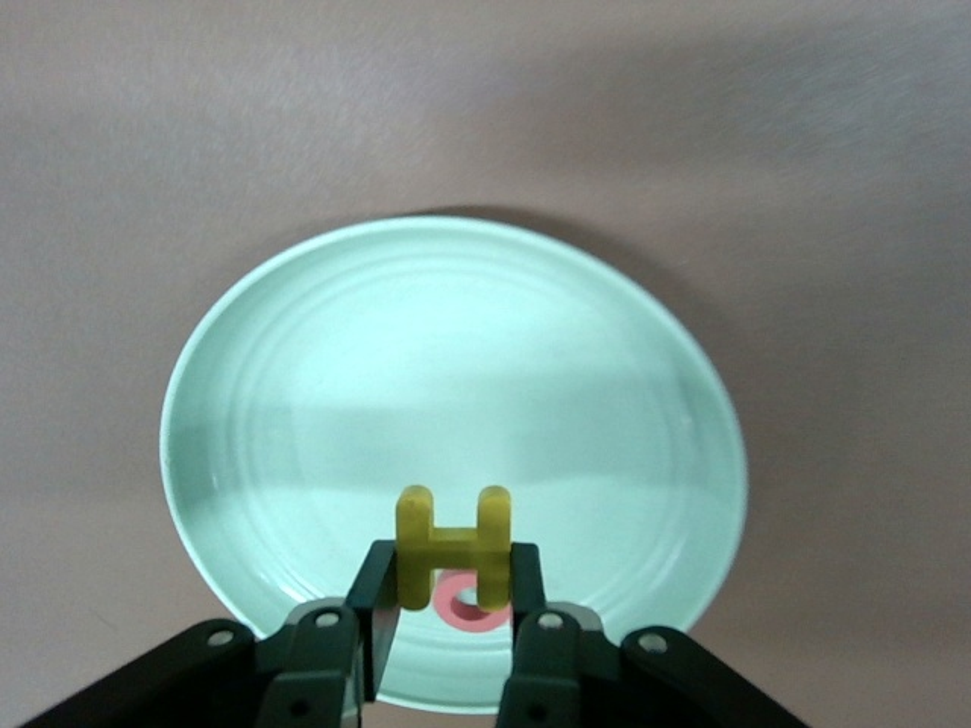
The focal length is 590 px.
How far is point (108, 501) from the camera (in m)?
0.245
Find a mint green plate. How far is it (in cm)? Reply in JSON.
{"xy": [452, 355], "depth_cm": 20.2}
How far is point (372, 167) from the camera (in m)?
0.185
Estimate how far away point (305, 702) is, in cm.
9.0
